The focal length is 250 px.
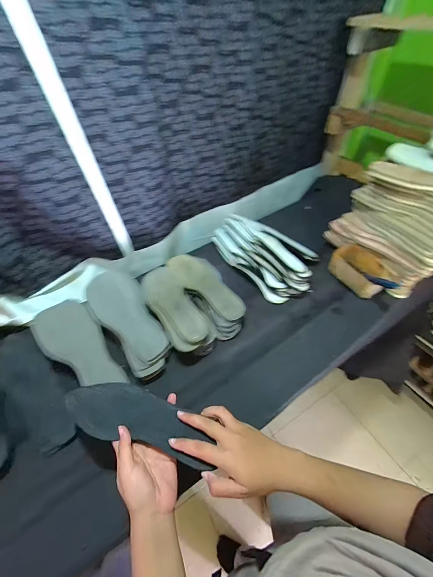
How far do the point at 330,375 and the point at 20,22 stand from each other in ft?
5.19

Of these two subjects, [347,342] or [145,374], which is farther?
[347,342]

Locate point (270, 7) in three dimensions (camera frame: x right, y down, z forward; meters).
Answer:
(0.138, -0.711, 0.637)

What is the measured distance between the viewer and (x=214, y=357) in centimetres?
54.5

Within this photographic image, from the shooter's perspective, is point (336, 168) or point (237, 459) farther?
point (336, 168)

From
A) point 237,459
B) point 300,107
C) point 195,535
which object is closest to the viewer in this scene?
point 237,459

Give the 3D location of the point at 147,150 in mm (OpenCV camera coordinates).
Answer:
(-181, -364, 667)

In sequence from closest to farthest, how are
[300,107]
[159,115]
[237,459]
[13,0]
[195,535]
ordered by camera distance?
1. [237,459]
2. [13,0]
3. [159,115]
4. [300,107]
5. [195,535]

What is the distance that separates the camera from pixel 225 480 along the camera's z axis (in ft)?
1.00

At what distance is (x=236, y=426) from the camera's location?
1.108ft

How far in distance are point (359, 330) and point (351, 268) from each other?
0.15m

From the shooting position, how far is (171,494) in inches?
12.56

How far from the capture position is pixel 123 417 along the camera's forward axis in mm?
365

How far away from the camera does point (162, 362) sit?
49.3 cm

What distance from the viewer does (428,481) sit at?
42.80 inches

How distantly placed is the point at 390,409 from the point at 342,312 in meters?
0.95

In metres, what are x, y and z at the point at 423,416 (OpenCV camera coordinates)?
(1.004, 0.622, 1.224)

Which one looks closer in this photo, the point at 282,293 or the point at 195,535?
the point at 282,293

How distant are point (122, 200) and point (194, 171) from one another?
25.6 centimetres

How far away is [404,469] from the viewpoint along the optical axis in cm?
113.7

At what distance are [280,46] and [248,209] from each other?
50.1 cm

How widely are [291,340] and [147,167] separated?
1.926 ft

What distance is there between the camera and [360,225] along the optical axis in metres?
0.64
